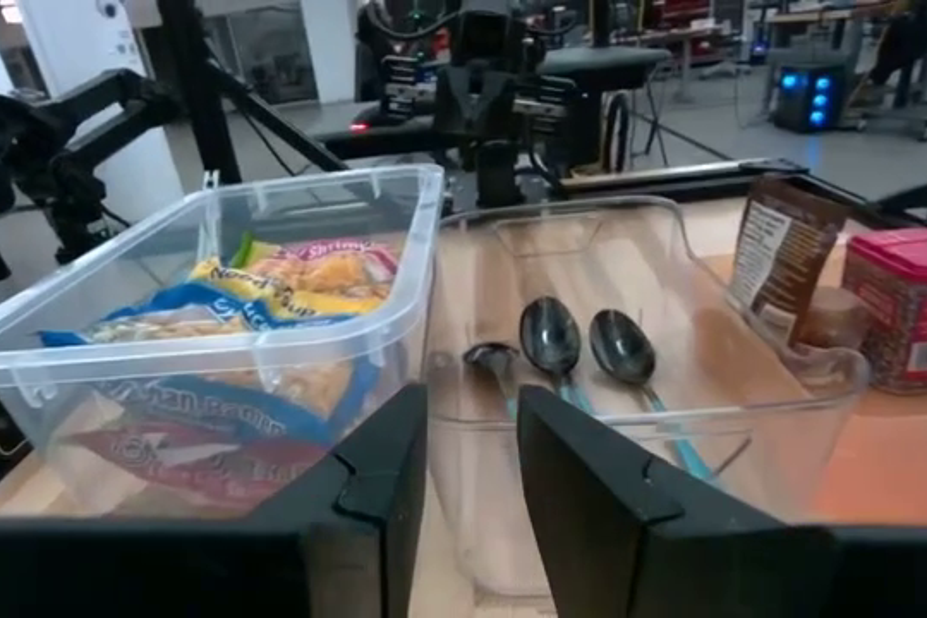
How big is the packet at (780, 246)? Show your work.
Real size ≈ 7.9 cm
Endpoints: (753, 313), (804, 191)
Size in the image = √((804 - 753)² + (313 - 191)²) = 132 px
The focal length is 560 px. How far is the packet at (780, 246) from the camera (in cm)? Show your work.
Distance = focal length · real size / size in the image = 560 · 7.9 / 132 = 33.5 cm
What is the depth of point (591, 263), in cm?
56.4
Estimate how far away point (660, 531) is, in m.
0.056
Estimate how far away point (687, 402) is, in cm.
35.3
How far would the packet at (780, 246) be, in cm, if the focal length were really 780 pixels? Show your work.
Distance = focal length · real size / size in the image = 780 · 7.9 / 132 = 46.7 cm
